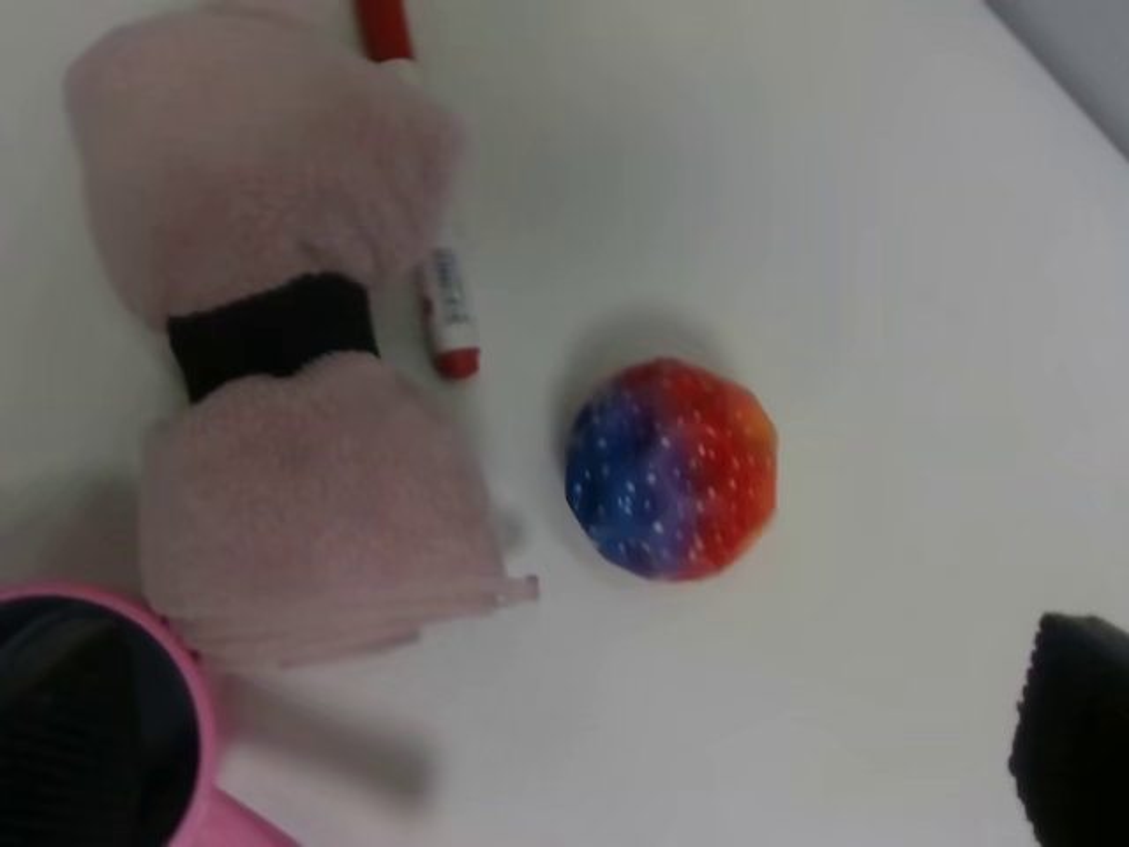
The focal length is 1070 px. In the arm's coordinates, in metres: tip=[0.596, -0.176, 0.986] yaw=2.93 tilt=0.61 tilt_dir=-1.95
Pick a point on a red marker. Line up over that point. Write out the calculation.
Red marker: pixel (447, 309)
Spot straight below the gripper: (465, 661)
Offset right in the image ≈ -0.010 m
Offset up in the image ≈ 0.111 m
Image right, in the arm's axes = (cos(yaw), sin(yaw)) = (cos(2.93), sin(2.93)) = (-0.978, 0.210)
Image up, in the arm's axes = (-sin(yaw), cos(yaw)) = (-0.210, -0.978)
Move = offset right × image right + offset up × image up = -0.010 × (-0.978, 0.210) + 0.111 × (-0.210, -0.978) = (-0.014, -0.111) m
New position = tip + move = (0.596, -0.176) + (-0.014, -0.111) = (0.582, -0.287) m
Length of the move = √((-0.014)² + (-0.111)²) = 0.112 m
Already lined up (within 0.02 m)? 0.112 ≥ 0.02, so no
